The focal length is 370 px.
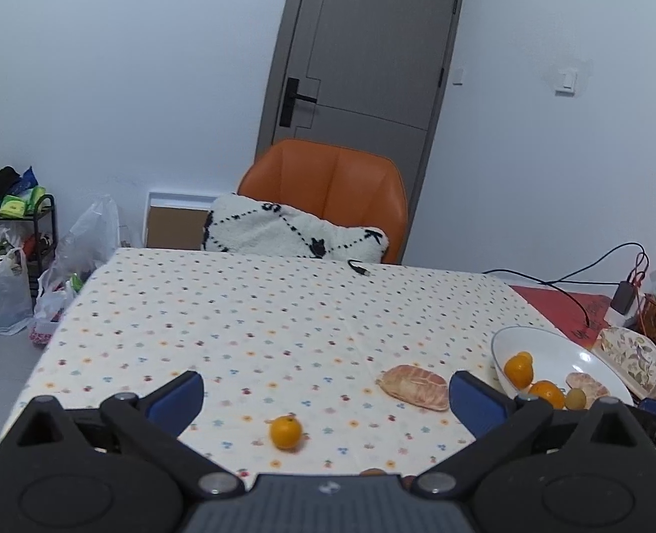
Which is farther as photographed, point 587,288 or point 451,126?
point 451,126

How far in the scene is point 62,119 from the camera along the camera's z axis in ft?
4.367

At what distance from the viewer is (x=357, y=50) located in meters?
1.579

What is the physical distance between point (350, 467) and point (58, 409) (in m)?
0.230

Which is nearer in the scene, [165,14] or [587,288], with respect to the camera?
[587,288]

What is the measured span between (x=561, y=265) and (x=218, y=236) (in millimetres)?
1057

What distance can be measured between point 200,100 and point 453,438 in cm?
167.1

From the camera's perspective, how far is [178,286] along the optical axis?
1.478 feet

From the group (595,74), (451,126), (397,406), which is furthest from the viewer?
(451,126)

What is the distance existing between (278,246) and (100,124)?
1219 millimetres

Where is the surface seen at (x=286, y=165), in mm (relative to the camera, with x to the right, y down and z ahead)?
(-117, -291, 1041)

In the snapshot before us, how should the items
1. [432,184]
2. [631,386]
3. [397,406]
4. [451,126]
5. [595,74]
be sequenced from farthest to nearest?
1. [432,184]
2. [451,126]
3. [595,74]
4. [631,386]
5. [397,406]

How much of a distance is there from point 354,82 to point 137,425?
1.831 metres

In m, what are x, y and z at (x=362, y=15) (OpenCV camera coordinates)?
(0.162, -1.218, 1.504)

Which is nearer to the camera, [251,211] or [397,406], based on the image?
[397,406]

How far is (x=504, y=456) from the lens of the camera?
0.064 m

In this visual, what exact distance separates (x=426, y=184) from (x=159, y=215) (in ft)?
4.408

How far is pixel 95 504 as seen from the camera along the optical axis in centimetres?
4.3

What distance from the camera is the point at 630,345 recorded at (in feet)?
1.382

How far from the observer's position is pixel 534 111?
1167mm

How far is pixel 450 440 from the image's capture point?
293 mm

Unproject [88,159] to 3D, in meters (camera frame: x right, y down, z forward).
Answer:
(-1.135, -0.522, 1.456)

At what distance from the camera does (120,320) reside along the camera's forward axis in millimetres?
356
